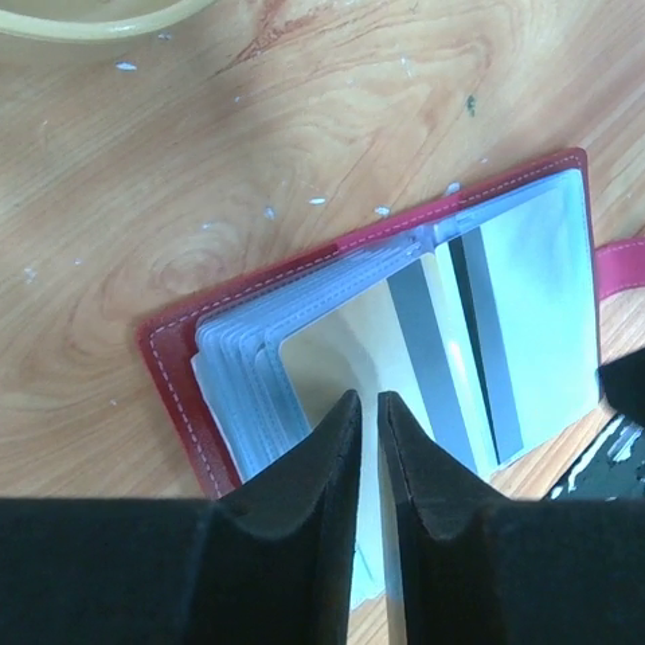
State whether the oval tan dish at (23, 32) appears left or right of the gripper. Left
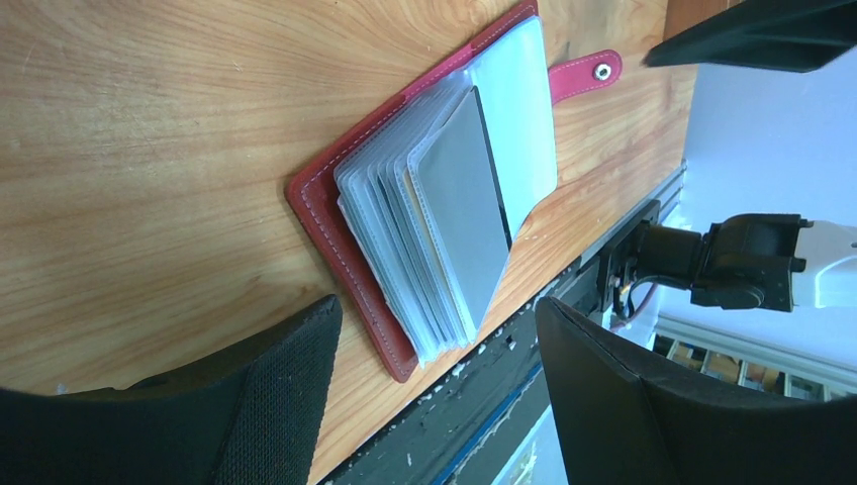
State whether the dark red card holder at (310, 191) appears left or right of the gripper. Left
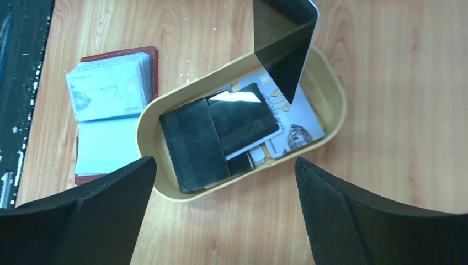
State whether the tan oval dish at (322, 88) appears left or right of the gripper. Right
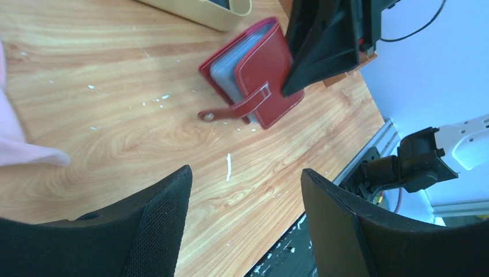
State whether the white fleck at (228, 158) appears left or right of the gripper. Left
